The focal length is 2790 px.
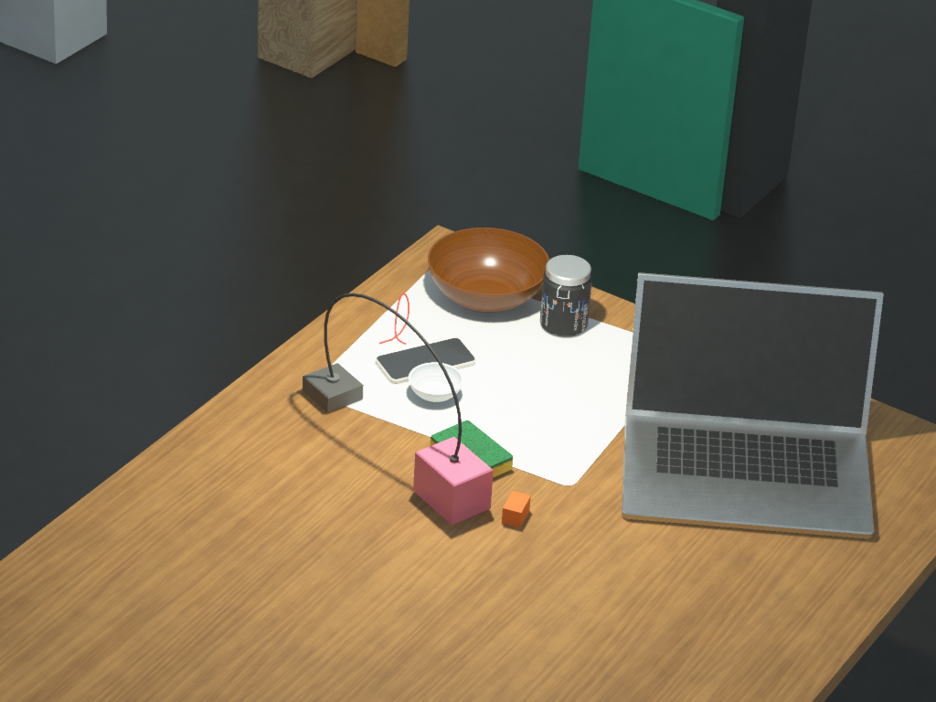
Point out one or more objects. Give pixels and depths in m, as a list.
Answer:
- block [515, 509]: 3.949 m
- laptop [750, 406]: 4.158 m

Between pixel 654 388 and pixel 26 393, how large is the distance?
1.852 metres

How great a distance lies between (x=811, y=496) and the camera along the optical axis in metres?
4.032

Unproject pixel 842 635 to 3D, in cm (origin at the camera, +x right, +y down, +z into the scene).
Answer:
(51.0, 38.8, 380.4)

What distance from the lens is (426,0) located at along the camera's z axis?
7045 mm

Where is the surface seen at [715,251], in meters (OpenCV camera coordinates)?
(0.545, -0.219, 6.160)

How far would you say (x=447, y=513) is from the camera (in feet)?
12.962

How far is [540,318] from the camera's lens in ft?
14.313

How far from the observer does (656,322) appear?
4.123 meters

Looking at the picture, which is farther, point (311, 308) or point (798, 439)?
point (311, 308)

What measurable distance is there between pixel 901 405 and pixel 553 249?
87.9 cm

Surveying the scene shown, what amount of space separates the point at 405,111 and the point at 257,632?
9.827ft

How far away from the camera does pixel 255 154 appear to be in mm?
6392

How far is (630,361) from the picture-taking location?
13.611 ft

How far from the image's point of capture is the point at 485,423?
13.633 feet

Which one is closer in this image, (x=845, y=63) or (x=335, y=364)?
(x=335, y=364)

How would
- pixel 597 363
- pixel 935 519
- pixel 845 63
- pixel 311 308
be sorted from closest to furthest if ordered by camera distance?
pixel 935 519 < pixel 597 363 < pixel 311 308 < pixel 845 63

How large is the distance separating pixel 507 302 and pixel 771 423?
0.464m
